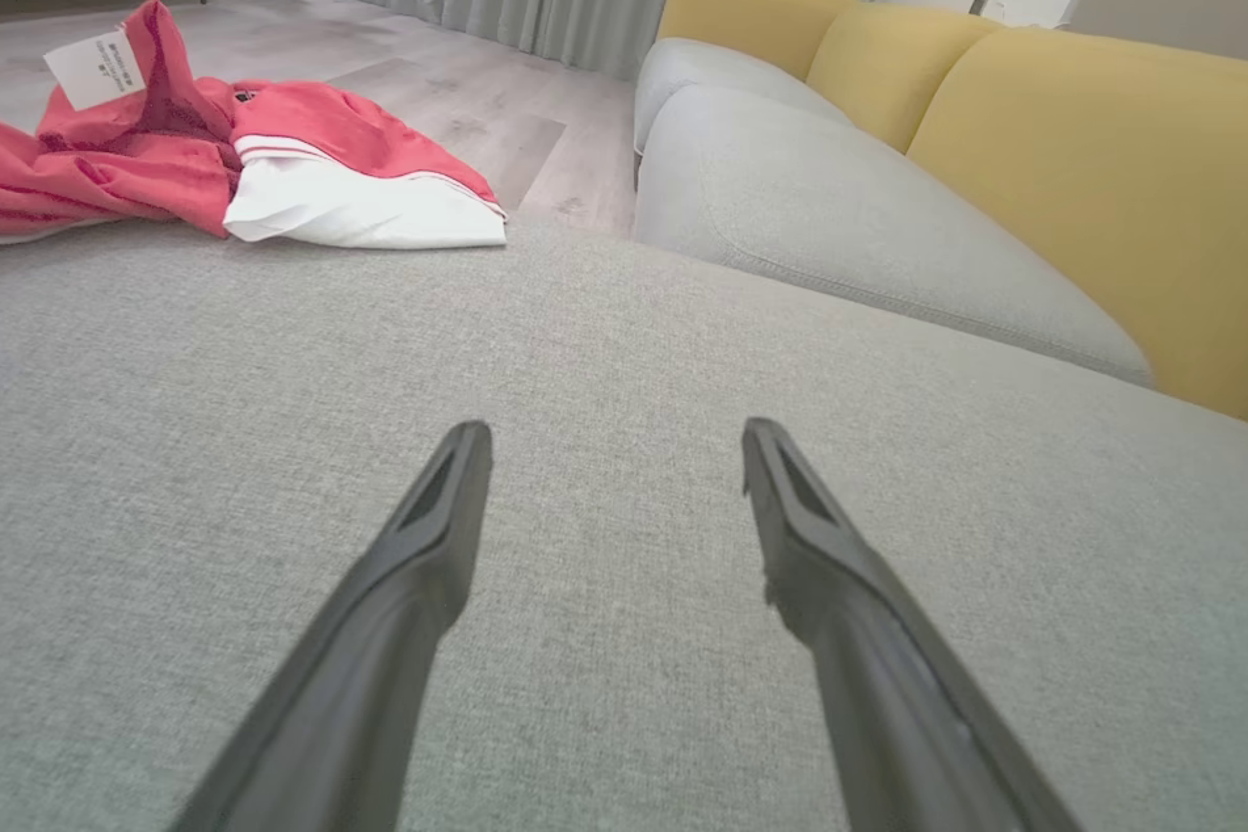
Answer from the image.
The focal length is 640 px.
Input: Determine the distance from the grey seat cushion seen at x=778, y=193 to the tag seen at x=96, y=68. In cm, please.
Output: 64.0
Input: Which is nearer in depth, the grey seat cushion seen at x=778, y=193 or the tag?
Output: tag
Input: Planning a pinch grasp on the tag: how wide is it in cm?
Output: 3.2
